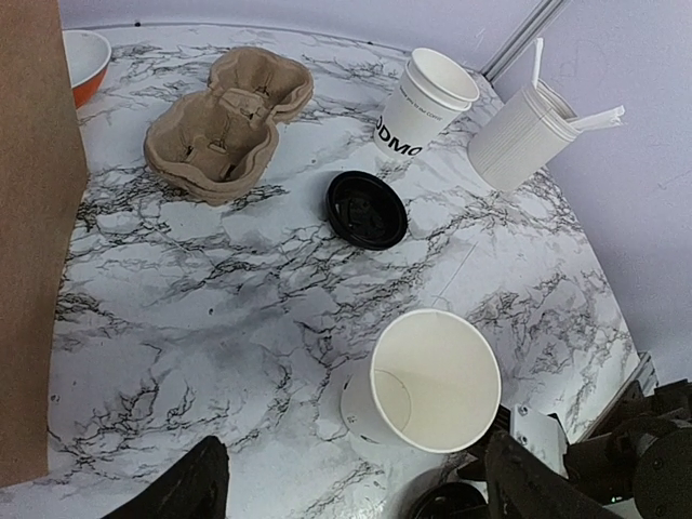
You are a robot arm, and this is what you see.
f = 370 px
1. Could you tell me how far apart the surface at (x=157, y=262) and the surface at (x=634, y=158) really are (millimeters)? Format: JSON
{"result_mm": 779}
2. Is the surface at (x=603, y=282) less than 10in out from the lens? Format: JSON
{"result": false}
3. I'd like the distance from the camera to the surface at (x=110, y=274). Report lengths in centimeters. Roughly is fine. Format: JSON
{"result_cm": 25}
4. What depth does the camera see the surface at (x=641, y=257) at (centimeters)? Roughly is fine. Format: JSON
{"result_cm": 56}
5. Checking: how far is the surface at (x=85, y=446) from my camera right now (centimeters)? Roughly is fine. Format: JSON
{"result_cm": 19}
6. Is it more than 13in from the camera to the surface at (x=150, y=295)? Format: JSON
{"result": false}
